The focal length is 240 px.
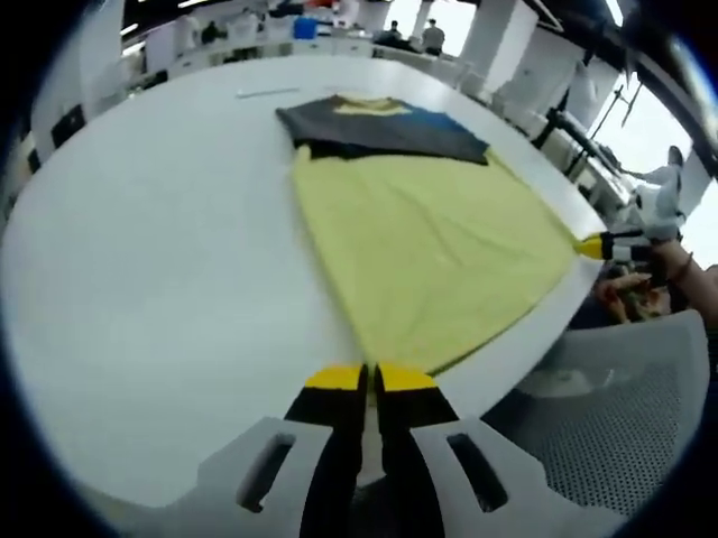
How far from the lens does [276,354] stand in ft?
0.41

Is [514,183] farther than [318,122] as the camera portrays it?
Yes

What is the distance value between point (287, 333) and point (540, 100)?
17.172 feet

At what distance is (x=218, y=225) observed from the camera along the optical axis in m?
0.17

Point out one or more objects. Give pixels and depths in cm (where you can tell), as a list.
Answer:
- yellow garment (432, 247): 19.1 cm
- white table (146, 259)
- grey mesh chair (628, 415)

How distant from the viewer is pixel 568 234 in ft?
0.89

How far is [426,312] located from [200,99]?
59.1 centimetres

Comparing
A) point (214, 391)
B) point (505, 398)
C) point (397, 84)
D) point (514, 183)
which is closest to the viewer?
point (214, 391)

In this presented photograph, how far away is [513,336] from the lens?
0.531 feet

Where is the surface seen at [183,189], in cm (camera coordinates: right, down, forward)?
(-18.8, -7.4, 18.1)

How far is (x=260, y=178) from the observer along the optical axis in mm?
206

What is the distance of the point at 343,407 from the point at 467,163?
1.109ft

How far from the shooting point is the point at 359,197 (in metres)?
0.21

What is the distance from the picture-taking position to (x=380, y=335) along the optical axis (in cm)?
14.0

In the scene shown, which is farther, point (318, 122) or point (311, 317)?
point (318, 122)

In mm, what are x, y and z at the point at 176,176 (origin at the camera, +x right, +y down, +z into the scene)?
(-214, -97, 190)

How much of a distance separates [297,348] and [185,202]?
17.6 centimetres

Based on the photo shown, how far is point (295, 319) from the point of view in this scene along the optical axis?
0.462 ft
